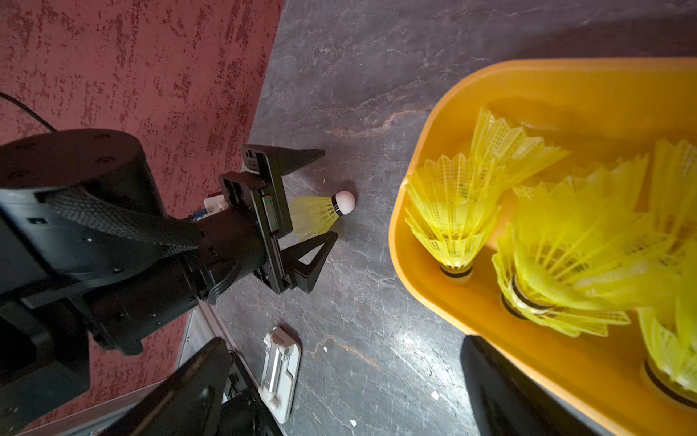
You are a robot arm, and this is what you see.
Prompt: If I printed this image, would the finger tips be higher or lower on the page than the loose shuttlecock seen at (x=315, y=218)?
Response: lower

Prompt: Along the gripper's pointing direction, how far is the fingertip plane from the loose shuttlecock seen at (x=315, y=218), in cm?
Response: 20.7

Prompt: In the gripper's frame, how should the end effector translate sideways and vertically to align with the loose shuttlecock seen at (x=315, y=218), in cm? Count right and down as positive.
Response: -3.7, 5.3

